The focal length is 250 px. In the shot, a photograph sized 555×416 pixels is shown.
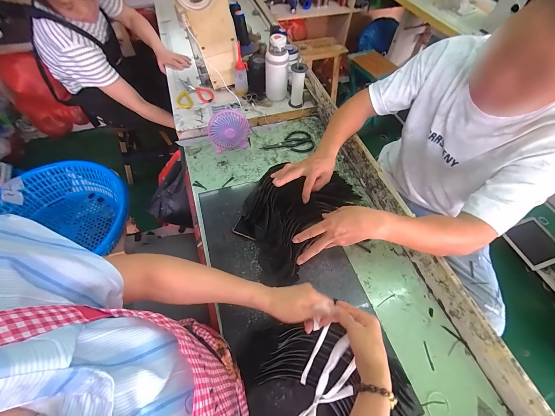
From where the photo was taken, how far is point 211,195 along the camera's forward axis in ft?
2.462

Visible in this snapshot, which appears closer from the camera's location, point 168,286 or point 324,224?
point 168,286

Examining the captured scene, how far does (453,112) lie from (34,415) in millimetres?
866

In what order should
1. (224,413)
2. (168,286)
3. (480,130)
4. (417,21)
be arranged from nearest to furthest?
(224,413) → (168,286) → (480,130) → (417,21)

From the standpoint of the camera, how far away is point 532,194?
53.9 centimetres

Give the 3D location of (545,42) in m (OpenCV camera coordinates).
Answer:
(0.413, -0.256, 0.386)

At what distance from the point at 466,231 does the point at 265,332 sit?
0.473 metres

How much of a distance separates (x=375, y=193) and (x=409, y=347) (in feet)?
1.308

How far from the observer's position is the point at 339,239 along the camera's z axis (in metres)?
0.543

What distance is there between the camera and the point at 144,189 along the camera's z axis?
175.1 cm

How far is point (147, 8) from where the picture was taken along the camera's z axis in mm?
1442

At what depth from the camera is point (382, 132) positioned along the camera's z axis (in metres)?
1.936

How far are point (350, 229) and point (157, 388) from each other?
42.2 centimetres

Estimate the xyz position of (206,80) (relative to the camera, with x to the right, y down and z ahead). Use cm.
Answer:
(-29.5, -52.8, 103.5)

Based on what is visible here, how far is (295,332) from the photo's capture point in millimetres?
454

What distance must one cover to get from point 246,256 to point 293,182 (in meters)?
0.223

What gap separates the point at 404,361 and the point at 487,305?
37.7cm

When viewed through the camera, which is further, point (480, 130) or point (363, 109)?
point (363, 109)

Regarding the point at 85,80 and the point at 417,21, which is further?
the point at 417,21

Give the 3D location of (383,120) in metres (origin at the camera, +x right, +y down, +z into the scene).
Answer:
(0.795, -0.651, 1.870)

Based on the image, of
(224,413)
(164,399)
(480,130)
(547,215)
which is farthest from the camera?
(547,215)

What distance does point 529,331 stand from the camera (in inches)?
51.17

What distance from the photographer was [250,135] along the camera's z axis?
917 millimetres
